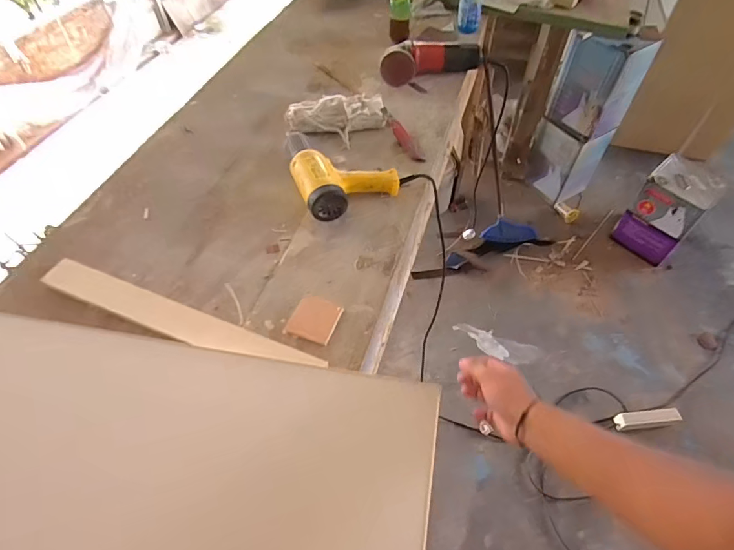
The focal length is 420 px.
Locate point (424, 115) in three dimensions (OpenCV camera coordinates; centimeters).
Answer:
(13.7, -37.2, 97.8)

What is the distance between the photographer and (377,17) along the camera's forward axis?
51.14 inches

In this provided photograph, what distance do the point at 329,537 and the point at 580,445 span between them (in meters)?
0.319

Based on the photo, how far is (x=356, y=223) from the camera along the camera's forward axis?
788 millimetres

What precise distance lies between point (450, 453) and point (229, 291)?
2.858 feet

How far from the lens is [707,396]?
55.18 inches

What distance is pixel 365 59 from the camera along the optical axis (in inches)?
46.56

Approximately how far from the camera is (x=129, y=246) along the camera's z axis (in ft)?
2.533

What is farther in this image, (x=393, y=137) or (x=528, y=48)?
(x=528, y=48)

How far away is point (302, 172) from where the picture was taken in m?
0.796

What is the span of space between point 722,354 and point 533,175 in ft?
3.455

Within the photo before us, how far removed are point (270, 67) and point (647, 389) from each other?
5.189 ft

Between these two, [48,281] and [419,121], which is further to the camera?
[419,121]

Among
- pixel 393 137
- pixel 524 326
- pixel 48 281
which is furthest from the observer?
pixel 524 326

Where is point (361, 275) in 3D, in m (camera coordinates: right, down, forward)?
(-0.008, 0.000, 0.723)

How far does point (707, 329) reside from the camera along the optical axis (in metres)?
1.507

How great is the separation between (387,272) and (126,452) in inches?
16.97

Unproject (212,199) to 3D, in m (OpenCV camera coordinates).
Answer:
(-0.296, -0.146, 0.845)

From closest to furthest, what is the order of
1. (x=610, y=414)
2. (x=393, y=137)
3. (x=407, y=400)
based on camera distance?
(x=407, y=400) → (x=393, y=137) → (x=610, y=414)

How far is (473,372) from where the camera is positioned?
0.523 meters

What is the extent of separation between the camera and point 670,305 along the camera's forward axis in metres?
1.589

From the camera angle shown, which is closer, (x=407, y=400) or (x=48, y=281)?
(x=407, y=400)

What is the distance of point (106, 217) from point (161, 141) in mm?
237
